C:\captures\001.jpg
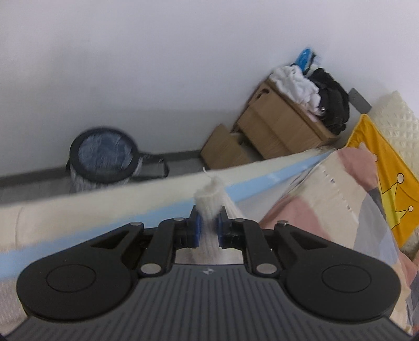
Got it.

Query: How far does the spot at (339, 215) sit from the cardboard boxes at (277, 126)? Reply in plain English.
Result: A string stretched from the cardboard boxes at (277, 126) to the spot at (339, 215) would measure 0.580 meters.
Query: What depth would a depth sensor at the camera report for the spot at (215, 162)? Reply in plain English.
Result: The estimated depth of the spot at (215, 162) from the camera is 1.036 meters.
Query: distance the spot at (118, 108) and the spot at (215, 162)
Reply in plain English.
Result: The spot at (215, 162) lies at a distance from the spot at (118, 108) of about 0.580 meters.
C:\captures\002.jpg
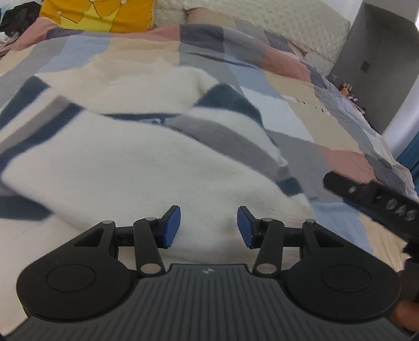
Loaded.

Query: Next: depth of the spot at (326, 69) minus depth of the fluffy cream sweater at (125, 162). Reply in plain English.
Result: The camera's distance to the spot at (326, 69) is greater than its distance to the fluffy cream sweater at (125, 162) by 0.862 meters.
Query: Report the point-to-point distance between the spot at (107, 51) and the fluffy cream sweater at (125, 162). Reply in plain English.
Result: From the spot at (107, 51) to the fluffy cream sweater at (125, 162) it is 0.510 meters.
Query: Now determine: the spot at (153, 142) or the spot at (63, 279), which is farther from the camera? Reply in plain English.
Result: Of the spot at (153, 142) and the spot at (63, 279), the one with the larger depth is the spot at (153, 142).
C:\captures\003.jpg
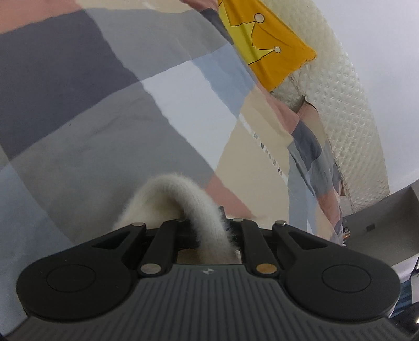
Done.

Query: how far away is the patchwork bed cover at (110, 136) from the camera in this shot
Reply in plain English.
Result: The distance between the camera and the patchwork bed cover at (110, 136) comes out to 0.173 meters.
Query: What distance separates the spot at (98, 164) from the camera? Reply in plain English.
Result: The image puts the spot at (98, 164) at a depth of 0.154 meters.
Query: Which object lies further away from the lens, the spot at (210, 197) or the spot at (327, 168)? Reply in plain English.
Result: Measured from the camera, the farther of the spot at (210, 197) and the spot at (327, 168) is the spot at (327, 168).
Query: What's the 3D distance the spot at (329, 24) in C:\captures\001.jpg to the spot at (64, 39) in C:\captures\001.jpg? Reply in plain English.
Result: The spot at (64, 39) in C:\captures\001.jpg lies at a distance from the spot at (329, 24) in C:\captures\001.jpg of about 1.175 meters.
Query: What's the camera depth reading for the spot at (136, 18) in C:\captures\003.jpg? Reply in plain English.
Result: The distance between the lens and the spot at (136, 18) in C:\captures\003.jpg is 0.274 meters.
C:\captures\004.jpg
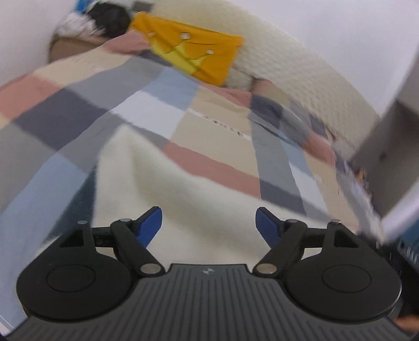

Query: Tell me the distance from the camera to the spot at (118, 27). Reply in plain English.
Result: Seen from the camera, the spot at (118, 27) lies at a depth of 0.880 meters.
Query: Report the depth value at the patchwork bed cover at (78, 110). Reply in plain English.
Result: The camera sees the patchwork bed cover at (78, 110) at a depth of 0.366 meters.
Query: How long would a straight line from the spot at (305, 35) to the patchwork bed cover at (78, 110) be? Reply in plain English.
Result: The spot at (305, 35) and the patchwork bed cover at (78, 110) are 1.312 meters apart.
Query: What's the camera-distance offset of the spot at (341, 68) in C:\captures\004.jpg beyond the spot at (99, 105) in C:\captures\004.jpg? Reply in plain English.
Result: Taking the spot at (99, 105) in C:\captures\004.jpg as the reference, the spot at (341, 68) in C:\captures\004.jpg is farther away by 0.603 meters.
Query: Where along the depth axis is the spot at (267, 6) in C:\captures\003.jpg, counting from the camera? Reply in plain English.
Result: Looking through the camera, the spot at (267, 6) in C:\captures\003.jpg is about 0.688 meters away.
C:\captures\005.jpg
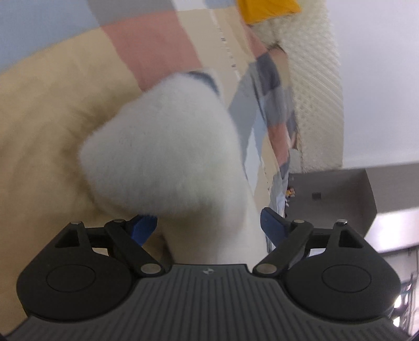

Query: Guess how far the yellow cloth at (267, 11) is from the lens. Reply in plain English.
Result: The image puts the yellow cloth at (267, 11) at a depth of 0.704 meters.
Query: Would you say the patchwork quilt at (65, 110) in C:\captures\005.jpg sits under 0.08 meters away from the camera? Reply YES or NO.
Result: NO.
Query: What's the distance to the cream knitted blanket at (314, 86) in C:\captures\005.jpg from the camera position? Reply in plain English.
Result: The estimated depth of the cream knitted blanket at (314, 86) in C:\captures\005.jpg from the camera is 1.016 meters.
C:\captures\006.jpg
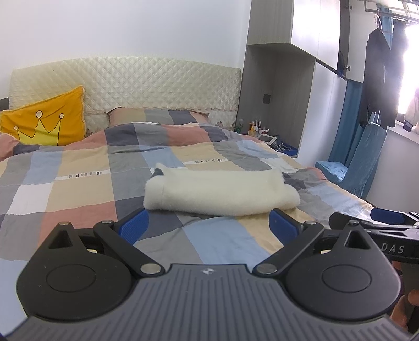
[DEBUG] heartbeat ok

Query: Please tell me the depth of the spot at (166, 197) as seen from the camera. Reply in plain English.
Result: The camera is separated from the spot at (166, 197) by 0.519 meters.
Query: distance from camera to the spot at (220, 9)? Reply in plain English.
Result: The distance between the camera and the spot at (220, 9) comes out to 1.243 meters.
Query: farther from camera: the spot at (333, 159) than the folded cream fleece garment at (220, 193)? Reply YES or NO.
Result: YES.
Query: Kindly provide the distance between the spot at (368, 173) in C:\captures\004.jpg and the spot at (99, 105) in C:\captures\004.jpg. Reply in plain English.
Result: Going straight from the spot at (368, 173) in C:\captures\004.jpg to the spot at (99, 105) in C:\captures\004.jpg covers 1.962 meters.
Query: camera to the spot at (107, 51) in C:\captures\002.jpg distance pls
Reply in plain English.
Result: Looking through the camera, the spot at (107, 51) in C:\captures\002.jpg is about 0.476 meters away.
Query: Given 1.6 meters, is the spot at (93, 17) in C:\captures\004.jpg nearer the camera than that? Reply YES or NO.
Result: YES.
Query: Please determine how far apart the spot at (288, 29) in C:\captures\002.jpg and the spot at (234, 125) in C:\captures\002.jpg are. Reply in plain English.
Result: The spot at (288, 29) in C:\captures\002.jpg and the spot at (234, 125) in C:\captures\002.jpg sit about 1.037 meters from each other.
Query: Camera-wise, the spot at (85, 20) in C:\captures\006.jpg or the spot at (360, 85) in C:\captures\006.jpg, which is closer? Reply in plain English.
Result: Depth-wise, of the spot at (85, 20) in C:\captures\006.jpg and the spot at (360, 85) in C:\captures\006.jpg, the nearer is the spot at (85, 20) in C:\captures\006.jpg.
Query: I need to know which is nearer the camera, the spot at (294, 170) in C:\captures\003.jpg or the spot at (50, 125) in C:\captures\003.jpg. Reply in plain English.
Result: Between the spot at (50, 125) in C:\captures\003.jpg and the spot at (294, 170) in C:\captures\003.jpg, the nearer to the camera turns out to be the spot at (50, 125) in C:\captures\003.jpg.
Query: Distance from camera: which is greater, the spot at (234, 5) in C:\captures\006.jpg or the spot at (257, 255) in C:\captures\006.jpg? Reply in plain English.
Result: Comparing how far the spot at (234, 5) in C:\captures\006.jpg and the spot at (257, 255) in C:\captures\006.jpg are from the camera, the farther is the spot at (234, 5) in C:\captures\006.jpg.
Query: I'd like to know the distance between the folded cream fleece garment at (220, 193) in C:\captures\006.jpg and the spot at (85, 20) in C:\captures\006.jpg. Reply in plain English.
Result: As the crow flies, the folded cream fleece garment at (220, 193) in C:\captures\006.jpg to the spot at (85, 20) in C:\captures\006.jpg is 1.426 meters.
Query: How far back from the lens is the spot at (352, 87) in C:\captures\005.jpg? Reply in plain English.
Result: Along the camera's viewing axis, the spot at (352, 87) in C:\captures\005.jpg is 0.986 meters out.
